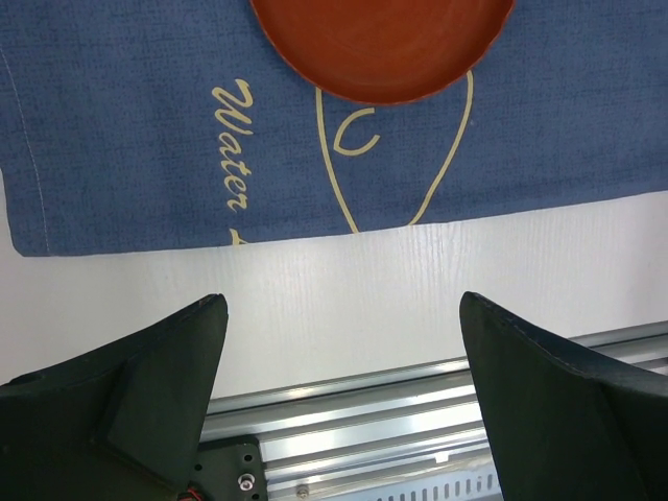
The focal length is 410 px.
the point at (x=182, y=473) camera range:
0.109 m
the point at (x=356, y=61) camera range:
0.271 m
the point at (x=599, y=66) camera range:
0.302 m
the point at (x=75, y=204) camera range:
0.267 m
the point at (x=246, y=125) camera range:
0.274 m
